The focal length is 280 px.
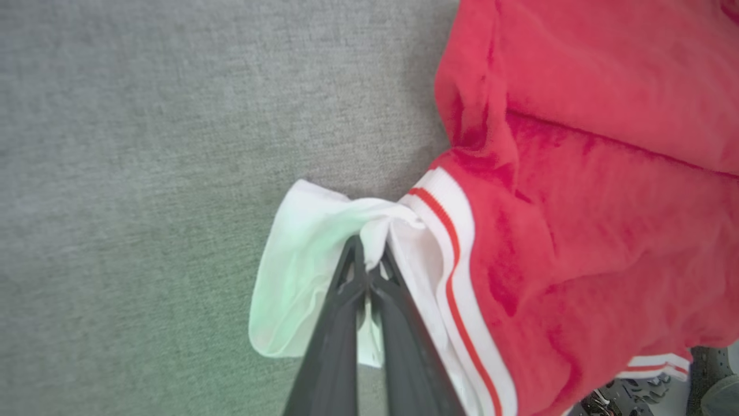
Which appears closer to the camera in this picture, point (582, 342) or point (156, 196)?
point (156, 196)

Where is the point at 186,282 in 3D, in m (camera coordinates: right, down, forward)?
(-0.072, 0.033, 0.111)

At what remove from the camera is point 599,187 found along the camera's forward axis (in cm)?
16.0

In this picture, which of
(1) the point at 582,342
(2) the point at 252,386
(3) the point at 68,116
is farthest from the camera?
(1) the point at 582,342

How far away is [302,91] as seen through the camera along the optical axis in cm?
11.8

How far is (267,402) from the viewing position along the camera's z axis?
0.125m

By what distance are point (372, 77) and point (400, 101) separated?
0.016m

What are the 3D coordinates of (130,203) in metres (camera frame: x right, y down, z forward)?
(-0.090, 0.001, 0.105)

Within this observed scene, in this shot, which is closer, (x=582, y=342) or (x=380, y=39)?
(x=380, y=39)

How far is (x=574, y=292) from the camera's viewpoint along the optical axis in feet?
0.525

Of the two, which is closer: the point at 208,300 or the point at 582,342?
the point at 208,300

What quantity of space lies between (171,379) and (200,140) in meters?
0.100

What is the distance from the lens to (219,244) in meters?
0.113

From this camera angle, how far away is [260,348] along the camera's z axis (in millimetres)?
114

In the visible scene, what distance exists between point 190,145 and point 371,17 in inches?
3.73

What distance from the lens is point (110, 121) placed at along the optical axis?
102mm

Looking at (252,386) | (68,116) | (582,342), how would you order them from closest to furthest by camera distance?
(68,116) < (252,386) < (582,342)

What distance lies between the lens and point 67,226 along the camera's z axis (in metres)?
0.100

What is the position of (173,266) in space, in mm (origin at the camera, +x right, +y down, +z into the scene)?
(-77, 26, 109)

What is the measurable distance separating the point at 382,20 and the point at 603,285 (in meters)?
0.193

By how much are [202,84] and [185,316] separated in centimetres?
9.3

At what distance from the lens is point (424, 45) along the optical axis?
0.130m

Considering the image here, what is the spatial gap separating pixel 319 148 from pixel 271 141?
0.020 m
